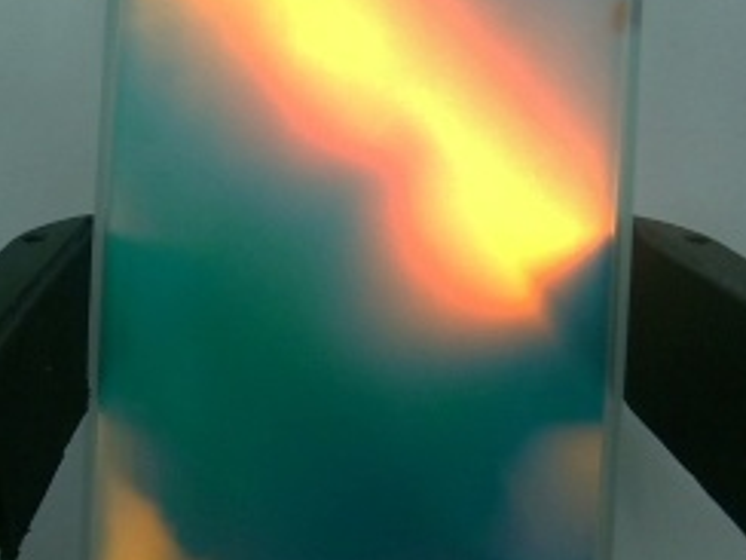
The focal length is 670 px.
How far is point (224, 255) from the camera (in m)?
0.081
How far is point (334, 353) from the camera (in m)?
0.080
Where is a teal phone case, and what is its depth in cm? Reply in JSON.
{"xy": [362, 237], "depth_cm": 8.0}
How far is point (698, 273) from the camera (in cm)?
7.4
